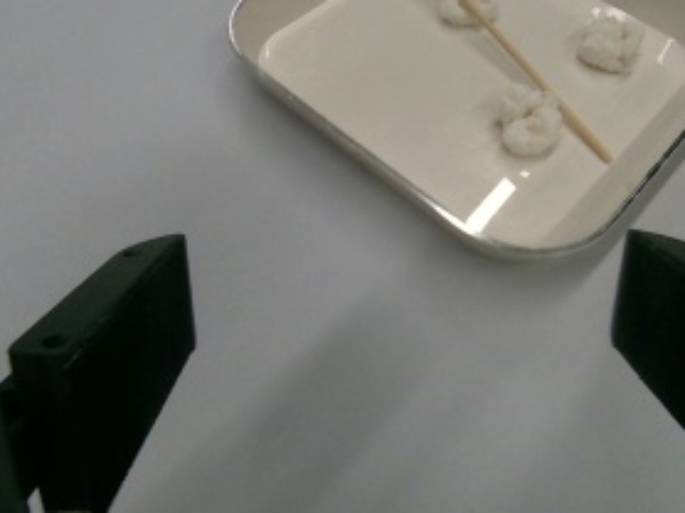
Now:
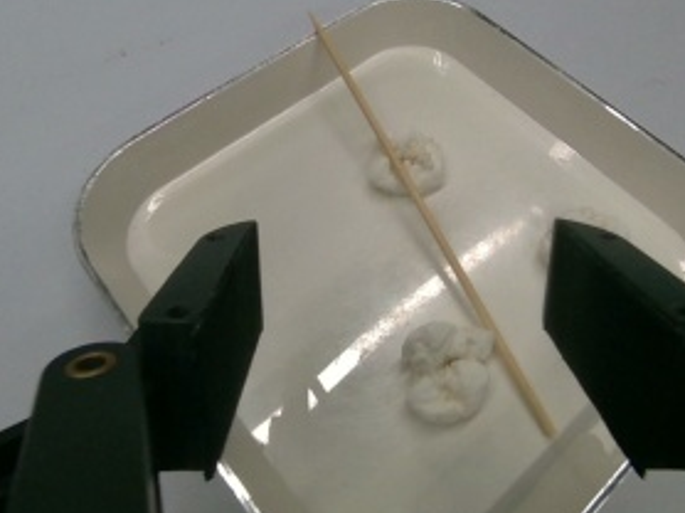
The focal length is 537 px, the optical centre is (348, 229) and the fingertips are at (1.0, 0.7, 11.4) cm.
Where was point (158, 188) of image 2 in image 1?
[275, 33]
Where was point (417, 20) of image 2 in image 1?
out of view
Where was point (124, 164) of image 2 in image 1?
[252, 4]
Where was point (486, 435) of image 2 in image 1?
[563, 160]
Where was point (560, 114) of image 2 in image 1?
out of view
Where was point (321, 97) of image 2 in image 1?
out of view
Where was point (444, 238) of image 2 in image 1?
[511, 45]
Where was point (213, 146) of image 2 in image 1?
[312, 3]
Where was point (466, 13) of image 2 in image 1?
out of view
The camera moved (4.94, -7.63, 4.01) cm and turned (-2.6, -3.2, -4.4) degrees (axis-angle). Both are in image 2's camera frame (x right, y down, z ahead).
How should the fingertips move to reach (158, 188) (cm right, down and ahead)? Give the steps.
In image 1: (275, 33)
Lens distortion: small
With the camera's turn undone = (275, 33) rotated by (2.6, 3.2, 4.4) degrees = (321, 2)
Shift in y = 2 - 188 = -186 px
Pixels from centre = 2 - 229 = -227 px
Depth = (focal length * move down - pixels from centre * move ahead) / shift = (537 * (-7.63) - (-227) * 4.01) / (-186) = (-4097.31 - (-910.27)) / (-186) = -3187.04 / (-186) = 17.1 cm
Right of the camera = (x - centre x) * depth / focal length = (158 - 348) * 17.1 / 537 = -6.1 cm
Down from the camera = (y - centre y) * depth / focal length = (188 - 229) * 17.1 / 537 = -1.3 cm
Offset = (right, down, depth) - fingertips = (-6.1, -1.3, 17.1) - (1.0, 0.7, 11.4) = (-7.1, -2.0, 5.7) cm
Is that point where the fingertips would close? no
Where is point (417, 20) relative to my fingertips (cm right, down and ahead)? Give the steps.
In image 1: out of view, so can't triangulate
Estimated depth ~ 19.4 cm
Right of the camera = (x - centre x) * depth / focal length = (417 - 348) * 19.4 / 537 = 2.5 cm
Down from the camera = (y - centre y) * depth / focal length = (20 - 229) * 19.4 / 537 = -7.6 cm
Offset = (right, down, depth) - fingertips = (2.5, -7.6, 19.4) - (1.0, 0.7, 11.4) = (1.5, -8.3, 8.0) cm
Is that point where the fingertips would close? no
